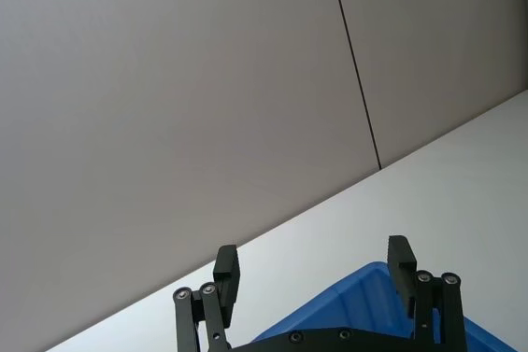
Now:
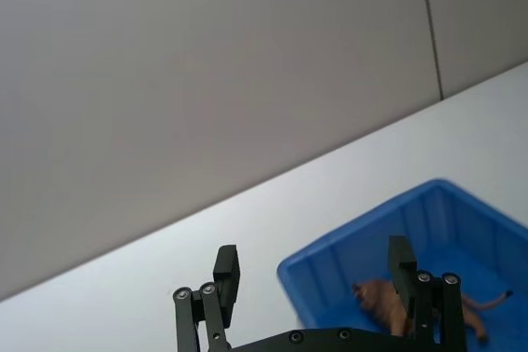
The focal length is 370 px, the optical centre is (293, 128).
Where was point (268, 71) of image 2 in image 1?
[205, 150]
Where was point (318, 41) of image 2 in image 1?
[255, 118]
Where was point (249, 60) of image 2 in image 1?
[184, 139]
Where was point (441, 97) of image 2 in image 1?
[379, 166]
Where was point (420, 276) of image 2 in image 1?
on the gripper
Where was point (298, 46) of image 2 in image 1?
[235, 123]
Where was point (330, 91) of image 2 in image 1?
[270, 167]
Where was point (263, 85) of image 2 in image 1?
[199, 164]
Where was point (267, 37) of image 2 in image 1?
[203, 116]
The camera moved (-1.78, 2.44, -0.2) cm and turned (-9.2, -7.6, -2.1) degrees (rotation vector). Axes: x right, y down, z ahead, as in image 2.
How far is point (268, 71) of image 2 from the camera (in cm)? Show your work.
Match in image 1: (205, 150)
Lens distortion: small
With the camera's turn undone = (205, 150) rotated by (9.2, 7.6, 2.1) degrees = (256, 88)
Disparity in y = 88 - 71 = 17 px
Pixels from centre = 88 - 128 = -40 px
Depth = (focal length * move down - pixels from centre * move ahead) / disparity = (370 * 2.44 - (-40) * (-0.2)) / 17 = (902.8 - 8) / 17 = 894.8 / 17 = 52.6 cm
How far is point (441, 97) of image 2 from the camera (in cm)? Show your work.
Match in image 1: (379, 166)
Lens distortion: small
With the camera's turn undone = (379, 166) rotated by (9.2, 7.6, 2.1) degrees = (432, 111)
Disparity in y = 111 - 97 = 14 px
Pixels from centre = 111 - 128 = -17 px
Depth = (focal length * move down - pixels from centre * move ahead) / disparity = (370 * 2.44 - (-17) * (-0.2)) / 14 = (902.8 - 3.4) / 14 = 899.4 / 14 = 64.2 cm
